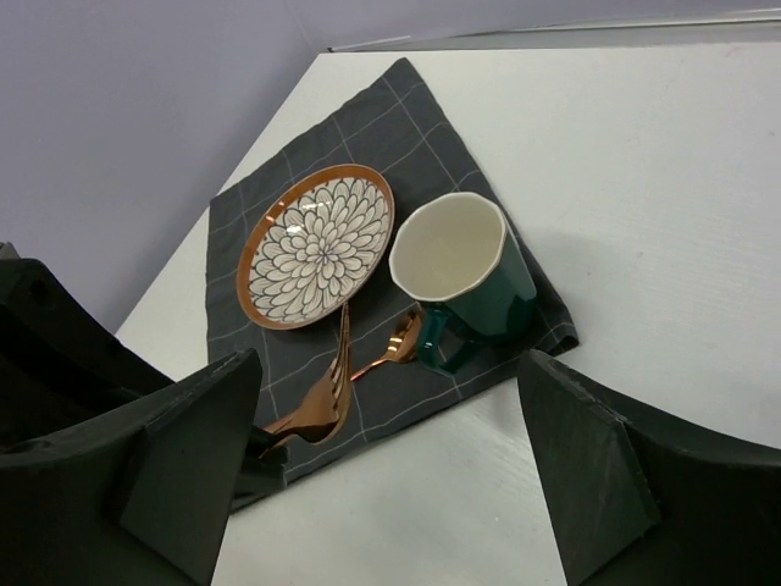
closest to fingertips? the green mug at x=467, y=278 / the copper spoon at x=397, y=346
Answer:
Should be the green mug.
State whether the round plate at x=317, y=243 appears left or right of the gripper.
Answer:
I'd say left.
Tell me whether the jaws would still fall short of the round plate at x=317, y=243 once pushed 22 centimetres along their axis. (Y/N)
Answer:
Y
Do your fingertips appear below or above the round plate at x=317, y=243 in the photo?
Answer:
The fingertips appear below the round plate at x=317, y=243 in the photo.
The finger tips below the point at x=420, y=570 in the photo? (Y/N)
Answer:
N.
